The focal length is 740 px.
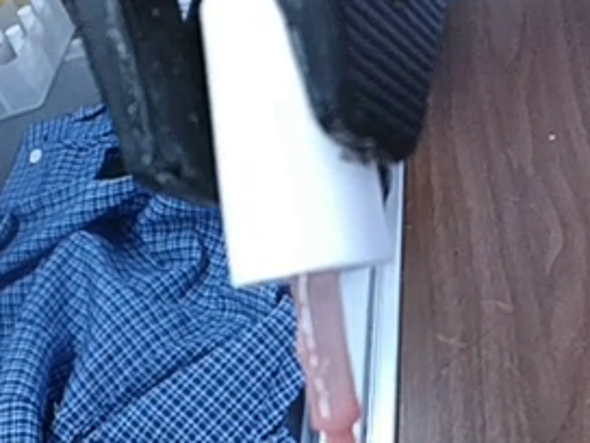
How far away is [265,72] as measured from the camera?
0.065 metres

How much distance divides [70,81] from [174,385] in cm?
43.5

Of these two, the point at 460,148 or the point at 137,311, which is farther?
the point at 460,148

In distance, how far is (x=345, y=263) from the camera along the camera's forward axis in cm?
6.5

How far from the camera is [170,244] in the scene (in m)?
0.469

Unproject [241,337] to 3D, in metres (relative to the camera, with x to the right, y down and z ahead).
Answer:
(-0.027, 0.059, 0.373)

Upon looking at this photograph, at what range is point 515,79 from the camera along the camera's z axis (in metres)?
0.533

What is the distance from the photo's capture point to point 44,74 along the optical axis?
0.699 meters

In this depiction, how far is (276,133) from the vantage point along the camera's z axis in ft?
0.213

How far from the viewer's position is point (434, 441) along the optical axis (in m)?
0.356

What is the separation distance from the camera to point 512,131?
1.626 feet

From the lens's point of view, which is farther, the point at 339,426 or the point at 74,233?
the point at 74,233

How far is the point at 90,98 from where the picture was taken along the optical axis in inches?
26.28

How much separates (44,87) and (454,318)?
485mm

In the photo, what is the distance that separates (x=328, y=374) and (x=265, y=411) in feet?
0.999

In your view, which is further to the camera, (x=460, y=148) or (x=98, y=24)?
(x=460, y=148)

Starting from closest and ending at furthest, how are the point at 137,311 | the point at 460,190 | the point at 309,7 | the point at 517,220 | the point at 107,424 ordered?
the point at 309,7, the point at 107,424, the point at 137,311, the point at 517,220, the point at 460,190

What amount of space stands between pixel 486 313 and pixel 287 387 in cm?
12.0

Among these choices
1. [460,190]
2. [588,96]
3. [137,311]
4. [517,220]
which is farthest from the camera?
[588,96]

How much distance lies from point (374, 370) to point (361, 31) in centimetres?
34.8

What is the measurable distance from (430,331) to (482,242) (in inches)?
2.74

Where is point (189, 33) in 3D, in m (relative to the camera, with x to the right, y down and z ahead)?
(-0.010, -0.019, 0.071)

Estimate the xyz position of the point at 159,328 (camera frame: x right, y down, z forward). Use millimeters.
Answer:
(-77, 59, 408)
